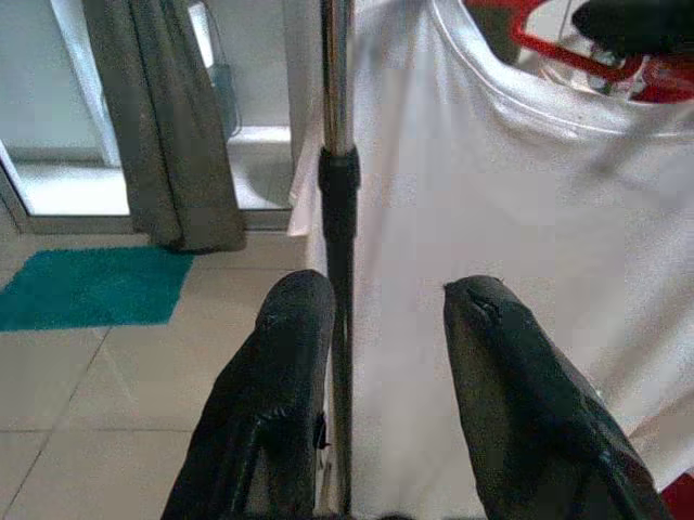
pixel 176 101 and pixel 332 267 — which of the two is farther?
pixel 176 101

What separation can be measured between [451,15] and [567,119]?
12.1cm

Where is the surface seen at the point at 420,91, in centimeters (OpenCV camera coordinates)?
(5.4, -13.5, 35.2)

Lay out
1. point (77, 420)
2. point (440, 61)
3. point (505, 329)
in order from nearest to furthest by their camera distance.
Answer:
1. point (505, 329)
2. point (440, 61)
3. point (77, 420)

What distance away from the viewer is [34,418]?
0.894 m

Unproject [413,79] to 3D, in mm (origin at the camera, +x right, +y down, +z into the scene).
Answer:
(49, -143, 347)

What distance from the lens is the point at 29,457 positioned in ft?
2.776

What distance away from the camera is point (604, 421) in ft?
0.198

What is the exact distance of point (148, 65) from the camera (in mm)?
941

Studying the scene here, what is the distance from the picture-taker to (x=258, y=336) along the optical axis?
0.242ft

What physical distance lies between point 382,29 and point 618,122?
195 millimetres

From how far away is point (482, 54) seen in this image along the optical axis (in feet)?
1.078

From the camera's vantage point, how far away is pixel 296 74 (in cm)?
110.0

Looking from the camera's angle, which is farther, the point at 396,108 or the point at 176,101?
the point at 176,101

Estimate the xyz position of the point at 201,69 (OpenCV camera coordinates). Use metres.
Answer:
(-0.329, -0.418, 0.961)

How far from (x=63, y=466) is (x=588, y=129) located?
1013 mm

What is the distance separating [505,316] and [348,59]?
0.259m

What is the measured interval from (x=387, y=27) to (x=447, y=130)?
94mm

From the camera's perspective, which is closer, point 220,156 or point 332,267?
point 332,267

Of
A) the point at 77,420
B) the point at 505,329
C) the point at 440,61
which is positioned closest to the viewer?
the point at 505,329

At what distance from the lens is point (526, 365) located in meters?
0.067

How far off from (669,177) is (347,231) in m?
0.256

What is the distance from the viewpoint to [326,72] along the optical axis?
29.4cm
